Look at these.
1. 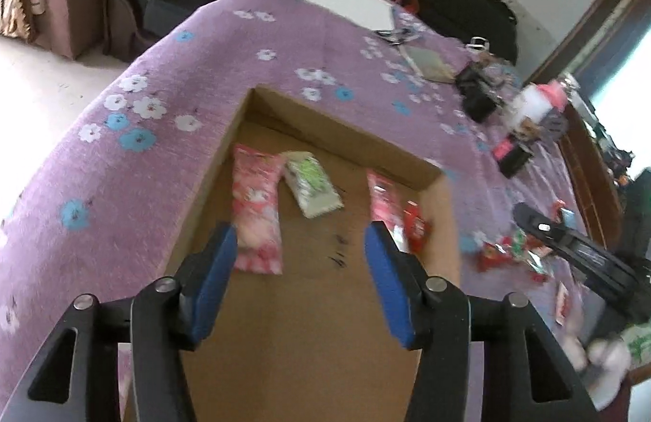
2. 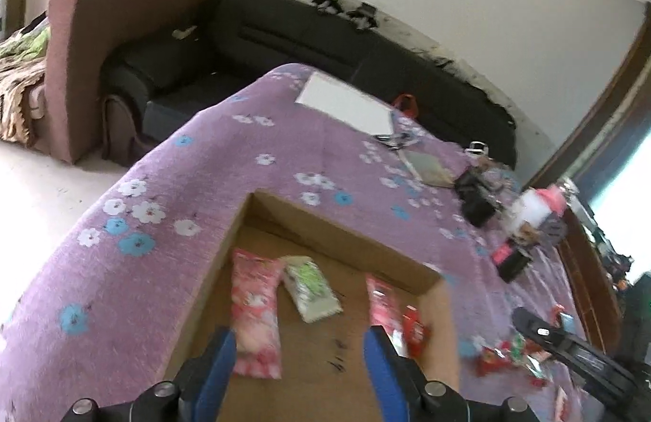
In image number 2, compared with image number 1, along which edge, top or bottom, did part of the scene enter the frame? Top
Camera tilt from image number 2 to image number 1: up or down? Down
